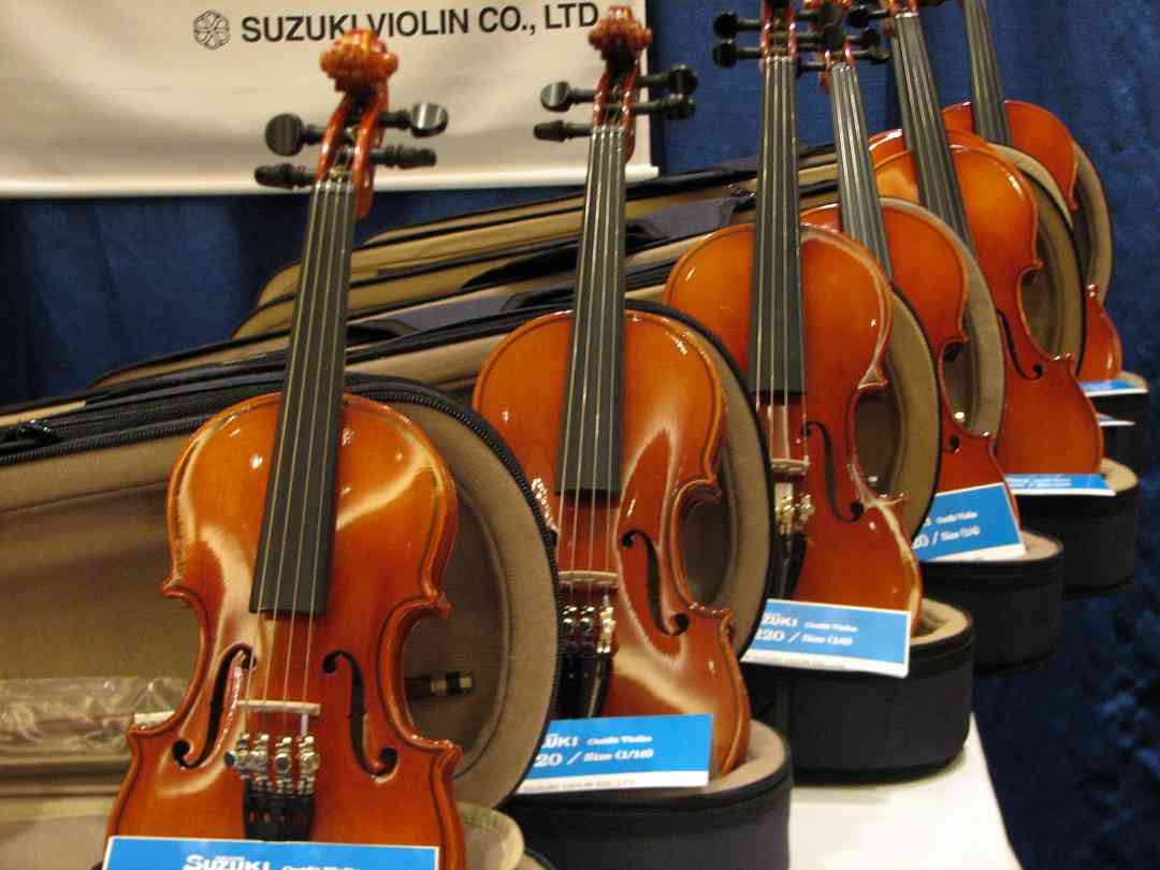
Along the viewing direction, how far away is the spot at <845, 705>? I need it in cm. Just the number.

91

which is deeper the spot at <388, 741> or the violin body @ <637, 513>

violin body @ <637, 513>

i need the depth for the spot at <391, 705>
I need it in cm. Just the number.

74

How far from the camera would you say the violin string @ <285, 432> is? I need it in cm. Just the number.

76

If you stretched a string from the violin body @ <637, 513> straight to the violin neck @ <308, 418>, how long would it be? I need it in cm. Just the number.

16

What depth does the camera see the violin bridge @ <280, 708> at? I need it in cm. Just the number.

74

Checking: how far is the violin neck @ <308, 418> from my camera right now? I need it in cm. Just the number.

76

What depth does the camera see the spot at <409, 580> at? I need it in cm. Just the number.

75

